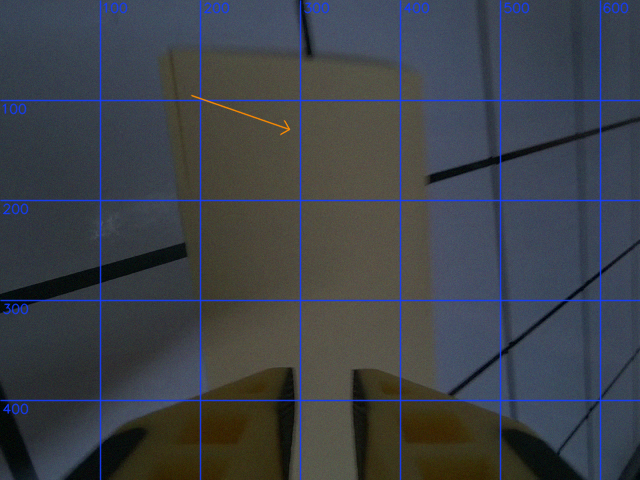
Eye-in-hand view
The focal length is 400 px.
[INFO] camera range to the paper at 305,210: 12.7 centimetres.
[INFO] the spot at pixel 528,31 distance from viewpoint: 20.0 centimetres.
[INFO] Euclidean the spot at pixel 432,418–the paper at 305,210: 7.5 centimetres.
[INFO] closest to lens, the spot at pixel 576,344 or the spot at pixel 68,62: The spot at pixel 68,62.
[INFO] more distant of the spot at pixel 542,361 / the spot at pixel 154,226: The spot at pixel 542,361.
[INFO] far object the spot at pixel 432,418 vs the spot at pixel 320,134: The spot at pixel 320,134.
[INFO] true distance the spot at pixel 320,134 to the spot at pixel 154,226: 6.0 centimetres.
